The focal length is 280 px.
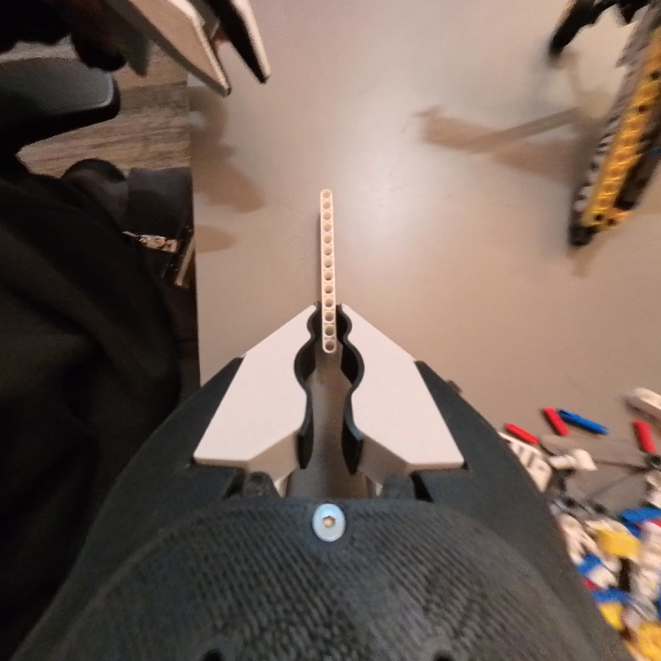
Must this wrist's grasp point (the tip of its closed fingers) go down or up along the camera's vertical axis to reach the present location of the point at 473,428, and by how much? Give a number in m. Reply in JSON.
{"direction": "down", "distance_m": 0.040}

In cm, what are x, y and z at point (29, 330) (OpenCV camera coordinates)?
(-15.8, 0.0, 14.6)

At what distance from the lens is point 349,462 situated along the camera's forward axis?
0.259ft

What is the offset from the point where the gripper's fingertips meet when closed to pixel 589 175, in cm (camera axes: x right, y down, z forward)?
(16.1, -8.1, 1.9)

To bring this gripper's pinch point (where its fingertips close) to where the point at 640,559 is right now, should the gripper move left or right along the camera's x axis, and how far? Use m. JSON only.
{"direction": "right", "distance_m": 0.142}

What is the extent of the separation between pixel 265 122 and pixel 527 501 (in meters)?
0.25

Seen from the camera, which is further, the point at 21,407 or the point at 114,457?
the point at 114,457

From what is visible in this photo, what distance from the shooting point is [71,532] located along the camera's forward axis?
15.6 centimetres

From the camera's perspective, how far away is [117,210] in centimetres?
26.8

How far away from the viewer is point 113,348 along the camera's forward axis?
6.76 inches

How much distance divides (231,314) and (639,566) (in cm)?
23.7

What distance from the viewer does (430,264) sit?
0.17 meters

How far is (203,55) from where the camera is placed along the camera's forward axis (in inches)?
4.98

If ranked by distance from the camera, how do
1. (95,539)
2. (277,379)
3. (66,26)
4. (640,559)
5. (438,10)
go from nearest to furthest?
(95,539)
(277,379)
(640,559)
(66,26)
(438,10)

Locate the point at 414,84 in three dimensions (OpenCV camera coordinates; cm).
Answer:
(6.4, -18.7, 21.1)

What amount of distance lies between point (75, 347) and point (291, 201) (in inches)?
6.15

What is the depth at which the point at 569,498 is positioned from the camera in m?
0.14

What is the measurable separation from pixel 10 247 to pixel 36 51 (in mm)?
1804

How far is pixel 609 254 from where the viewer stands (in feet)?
0.57

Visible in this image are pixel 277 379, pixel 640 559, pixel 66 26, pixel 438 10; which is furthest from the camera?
pixel 438 10

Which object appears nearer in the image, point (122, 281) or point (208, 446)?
point (208, 446)

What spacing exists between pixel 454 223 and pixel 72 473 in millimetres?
269

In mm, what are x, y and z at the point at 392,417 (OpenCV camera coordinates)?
(17, 23, 74)

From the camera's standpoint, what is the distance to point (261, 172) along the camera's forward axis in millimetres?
192

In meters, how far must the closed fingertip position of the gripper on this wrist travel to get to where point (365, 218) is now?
0.07

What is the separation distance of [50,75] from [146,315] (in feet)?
0.92

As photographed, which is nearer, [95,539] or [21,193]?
[95,539]
